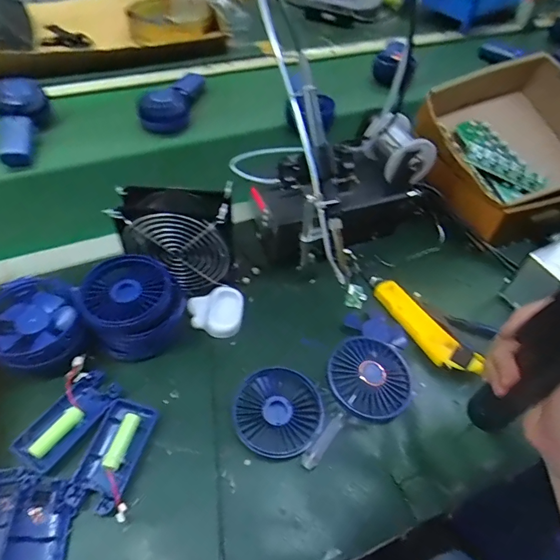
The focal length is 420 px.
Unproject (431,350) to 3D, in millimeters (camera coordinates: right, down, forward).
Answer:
(163, 76, 458)

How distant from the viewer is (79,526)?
35.0 centimetres

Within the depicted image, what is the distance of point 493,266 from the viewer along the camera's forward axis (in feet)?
1.825

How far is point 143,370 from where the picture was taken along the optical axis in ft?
1.462

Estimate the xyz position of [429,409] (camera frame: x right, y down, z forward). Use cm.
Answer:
(15.3, 13.2, 43.4)

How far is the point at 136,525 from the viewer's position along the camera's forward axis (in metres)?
0.353

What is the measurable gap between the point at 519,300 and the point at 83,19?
1.029 metres

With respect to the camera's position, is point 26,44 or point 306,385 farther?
point 26,44

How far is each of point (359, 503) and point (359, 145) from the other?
15.70 inches

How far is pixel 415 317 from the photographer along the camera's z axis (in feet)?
1.584

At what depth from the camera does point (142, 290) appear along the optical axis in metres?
0.429

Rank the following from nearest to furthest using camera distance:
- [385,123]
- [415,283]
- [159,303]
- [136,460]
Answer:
1. [136,460]
2. [159,303]
3. [385,123]
4. [415,283]

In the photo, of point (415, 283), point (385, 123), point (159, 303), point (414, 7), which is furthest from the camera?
point (414, 7)

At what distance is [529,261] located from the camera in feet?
1.550

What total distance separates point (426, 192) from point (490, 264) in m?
0.128

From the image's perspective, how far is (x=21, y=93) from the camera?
2.268 ft

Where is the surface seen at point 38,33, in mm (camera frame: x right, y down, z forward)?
(-534, -544, 939)

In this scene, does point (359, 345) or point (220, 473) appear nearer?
point (220, 473)

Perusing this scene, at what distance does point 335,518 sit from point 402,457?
85 millimetres

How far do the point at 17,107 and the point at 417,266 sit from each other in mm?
659

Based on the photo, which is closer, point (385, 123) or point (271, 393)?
point (271, 393)

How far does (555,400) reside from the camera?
0.961ft
